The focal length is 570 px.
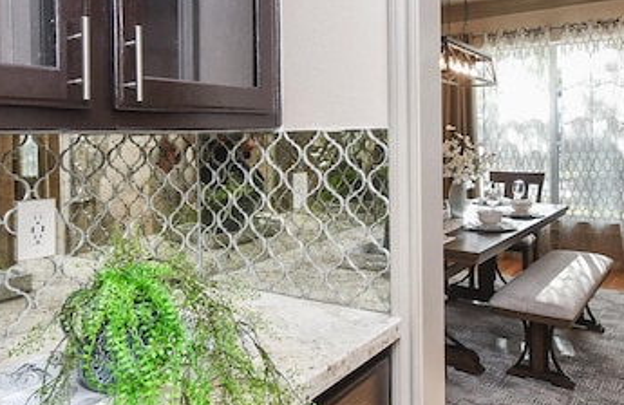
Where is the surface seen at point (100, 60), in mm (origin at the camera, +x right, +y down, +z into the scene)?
(-349, -236, 930)

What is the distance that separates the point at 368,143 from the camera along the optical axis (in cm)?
134

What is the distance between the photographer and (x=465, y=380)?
309cm

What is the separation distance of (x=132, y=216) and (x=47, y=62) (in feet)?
2.19

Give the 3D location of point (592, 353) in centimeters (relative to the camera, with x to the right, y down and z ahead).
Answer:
(165, 88, 343)

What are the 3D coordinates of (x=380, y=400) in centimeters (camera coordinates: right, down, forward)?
(15, 44, 131)

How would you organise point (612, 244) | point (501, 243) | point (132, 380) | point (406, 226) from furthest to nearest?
point (612, 244) > point (501, 243) > point (406, 226) > point (132, 380)

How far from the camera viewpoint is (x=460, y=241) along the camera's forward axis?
3184mm

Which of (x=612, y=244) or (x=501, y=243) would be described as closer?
(x=501, y=243)

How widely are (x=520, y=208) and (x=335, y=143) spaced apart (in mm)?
2964

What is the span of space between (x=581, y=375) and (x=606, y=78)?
3270 millimetres

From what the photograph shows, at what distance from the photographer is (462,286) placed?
4449 millimetres

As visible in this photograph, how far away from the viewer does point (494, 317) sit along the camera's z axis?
13.3ft

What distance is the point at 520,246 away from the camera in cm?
466

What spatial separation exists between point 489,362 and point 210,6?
2775mm

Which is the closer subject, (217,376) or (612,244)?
(217,376)

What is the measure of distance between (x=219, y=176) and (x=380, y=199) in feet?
1.70

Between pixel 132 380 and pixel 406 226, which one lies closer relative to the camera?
pixel 132 380

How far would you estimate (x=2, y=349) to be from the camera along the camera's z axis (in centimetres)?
119

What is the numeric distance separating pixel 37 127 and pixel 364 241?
78cm

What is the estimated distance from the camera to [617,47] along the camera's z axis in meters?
5.20

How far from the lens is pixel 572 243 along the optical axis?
5.57 meters

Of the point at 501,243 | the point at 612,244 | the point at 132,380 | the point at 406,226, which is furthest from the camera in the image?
the point at 612,244
